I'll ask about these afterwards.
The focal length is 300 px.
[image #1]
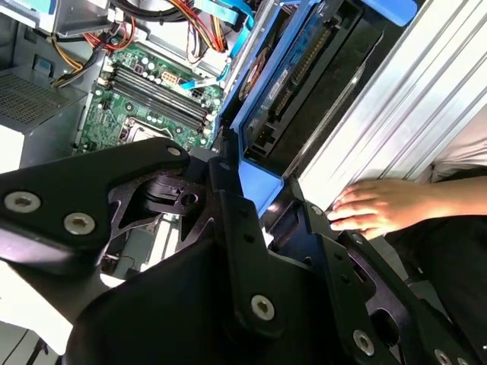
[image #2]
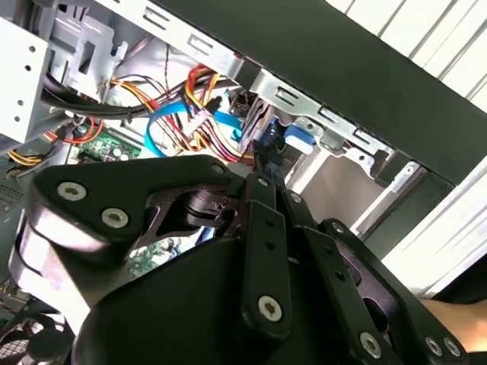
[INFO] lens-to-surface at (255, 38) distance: 0.14 metres
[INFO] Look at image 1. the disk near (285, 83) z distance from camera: 0.13 metres
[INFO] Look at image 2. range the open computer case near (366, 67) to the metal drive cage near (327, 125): 0.03 metres
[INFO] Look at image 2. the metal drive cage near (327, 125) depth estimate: 0.16 metres
